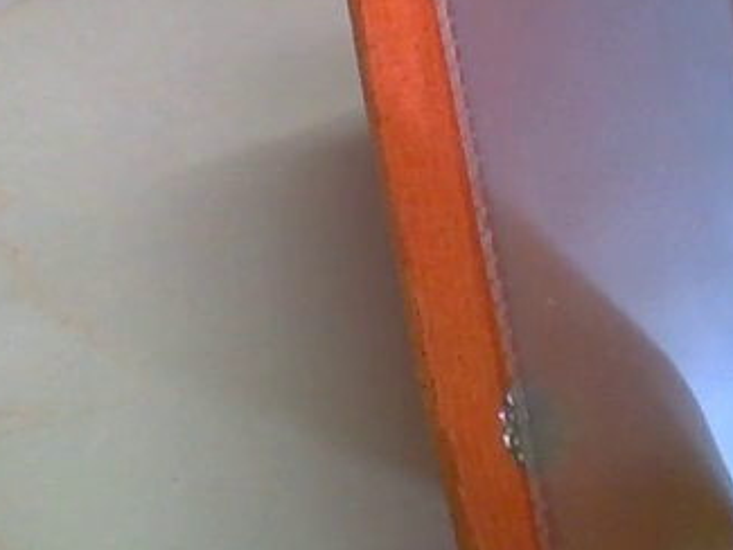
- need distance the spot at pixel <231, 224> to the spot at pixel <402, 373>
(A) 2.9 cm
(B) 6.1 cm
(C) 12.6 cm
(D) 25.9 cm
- A
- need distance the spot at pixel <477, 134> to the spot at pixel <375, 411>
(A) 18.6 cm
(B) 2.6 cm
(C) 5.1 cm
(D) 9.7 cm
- C
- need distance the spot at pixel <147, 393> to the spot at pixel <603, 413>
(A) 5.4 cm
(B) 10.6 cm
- A
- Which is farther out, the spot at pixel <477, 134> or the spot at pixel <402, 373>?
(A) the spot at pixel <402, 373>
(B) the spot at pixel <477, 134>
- A
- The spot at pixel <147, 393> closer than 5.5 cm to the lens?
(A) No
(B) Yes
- A
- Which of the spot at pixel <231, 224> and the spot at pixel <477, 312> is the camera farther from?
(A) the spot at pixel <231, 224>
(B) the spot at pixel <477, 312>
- A
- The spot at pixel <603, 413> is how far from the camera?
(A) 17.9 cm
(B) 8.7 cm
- B
